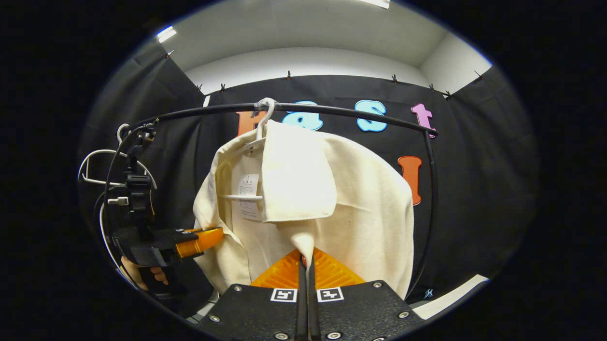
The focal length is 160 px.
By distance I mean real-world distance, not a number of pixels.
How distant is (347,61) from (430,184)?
163.2 centimetres

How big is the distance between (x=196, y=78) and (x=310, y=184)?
2154mm

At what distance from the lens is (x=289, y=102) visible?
973 mm

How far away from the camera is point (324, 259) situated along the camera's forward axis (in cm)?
10.9

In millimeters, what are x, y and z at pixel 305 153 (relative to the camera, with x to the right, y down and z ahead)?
(2, -22, 170)

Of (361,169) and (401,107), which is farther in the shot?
(401,107)

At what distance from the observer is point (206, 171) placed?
938mm

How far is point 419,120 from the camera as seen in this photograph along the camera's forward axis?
78.1cm

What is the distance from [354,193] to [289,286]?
0.113m

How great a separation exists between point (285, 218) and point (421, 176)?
3.070ft

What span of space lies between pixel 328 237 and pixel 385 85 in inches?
50.71

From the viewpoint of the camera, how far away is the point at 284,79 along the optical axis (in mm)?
1060

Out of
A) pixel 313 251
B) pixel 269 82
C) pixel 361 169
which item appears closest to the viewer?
pixel 313 251

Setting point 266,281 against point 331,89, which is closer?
point 266,281

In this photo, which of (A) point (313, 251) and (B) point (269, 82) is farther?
(B) point (269, 82)

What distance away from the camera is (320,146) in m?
0.179

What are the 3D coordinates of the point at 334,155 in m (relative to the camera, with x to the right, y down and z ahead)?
(0.035, -0.019, 0.169)

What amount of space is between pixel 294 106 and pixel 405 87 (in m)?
1.222

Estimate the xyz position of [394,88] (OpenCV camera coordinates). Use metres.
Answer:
(0.712, -0.744, 0.888)

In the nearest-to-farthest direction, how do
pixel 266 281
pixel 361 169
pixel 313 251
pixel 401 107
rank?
pixel 266 281
pixel 313 251
pixel 361 169
pixel 401 107

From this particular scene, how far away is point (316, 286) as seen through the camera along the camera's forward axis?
7.1cm

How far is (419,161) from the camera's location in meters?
0.736

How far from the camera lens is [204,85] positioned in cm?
116.8
